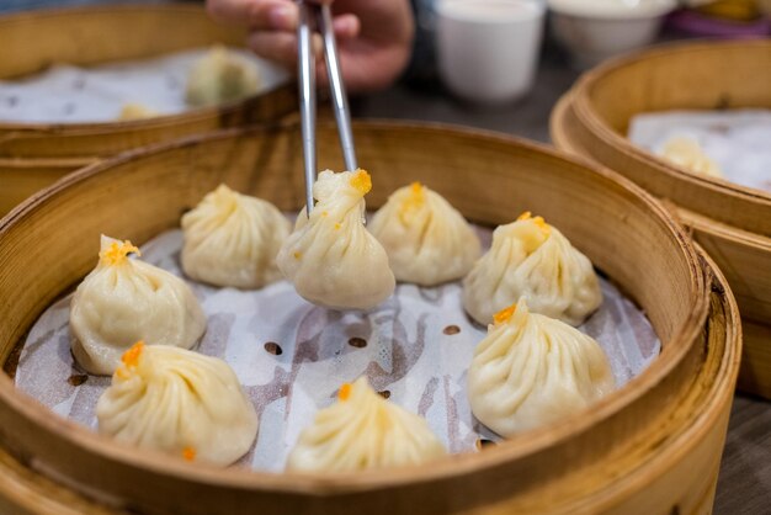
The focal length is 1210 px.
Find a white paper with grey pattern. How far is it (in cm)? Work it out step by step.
Position in the image: (326, 352)
Edges: (21, 357), (657, 348)
Size in the image = √((657 − 21)² + (357 − 348)²) = 636 px
Physical size ≈ 20.5 cm
Depth = focal length × physical size ÷ size in the image = 1210 × 20.5 ÷ 636 = 39.0 cm
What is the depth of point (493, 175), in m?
0.446
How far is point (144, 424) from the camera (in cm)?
33.8
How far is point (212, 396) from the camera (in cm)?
34.5
